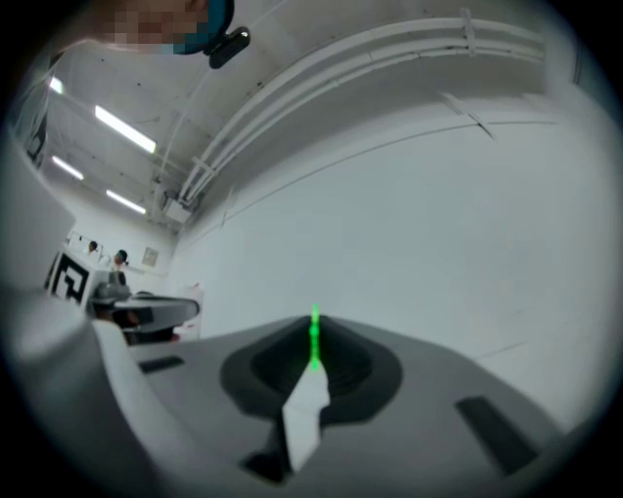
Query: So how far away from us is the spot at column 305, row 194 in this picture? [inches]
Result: 36.3 in.
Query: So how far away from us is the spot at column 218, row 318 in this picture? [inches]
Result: 39.9 in.
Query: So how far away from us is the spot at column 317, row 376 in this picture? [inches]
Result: 19.2 in.
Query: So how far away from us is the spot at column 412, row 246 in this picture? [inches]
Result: 19.1 in.
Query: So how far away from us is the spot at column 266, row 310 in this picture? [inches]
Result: 29.9 in.
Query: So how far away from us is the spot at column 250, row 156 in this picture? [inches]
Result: 82.6 in.
